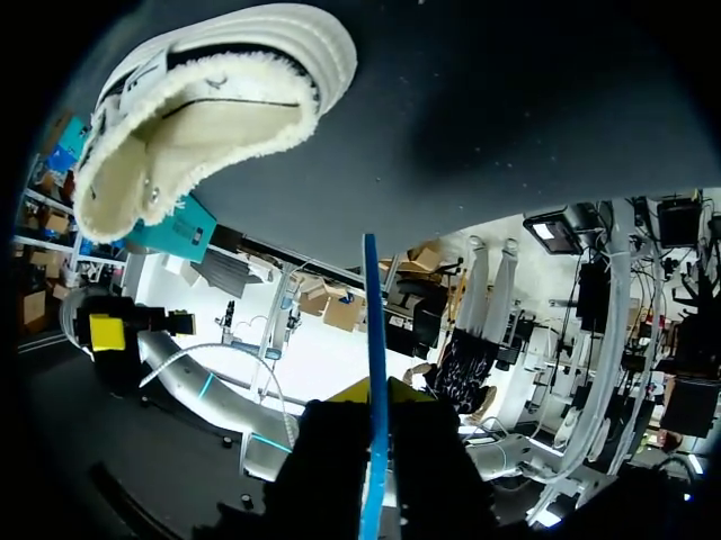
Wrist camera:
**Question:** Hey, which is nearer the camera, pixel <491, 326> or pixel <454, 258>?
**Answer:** pixel <491, 326>

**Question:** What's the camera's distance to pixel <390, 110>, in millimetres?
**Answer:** about 107 mm

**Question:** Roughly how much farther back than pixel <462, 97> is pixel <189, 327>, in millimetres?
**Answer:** about 94 mm

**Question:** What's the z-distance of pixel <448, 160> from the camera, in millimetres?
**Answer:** about 134 mm

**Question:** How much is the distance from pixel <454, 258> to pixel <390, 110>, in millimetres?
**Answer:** about 2390 mm

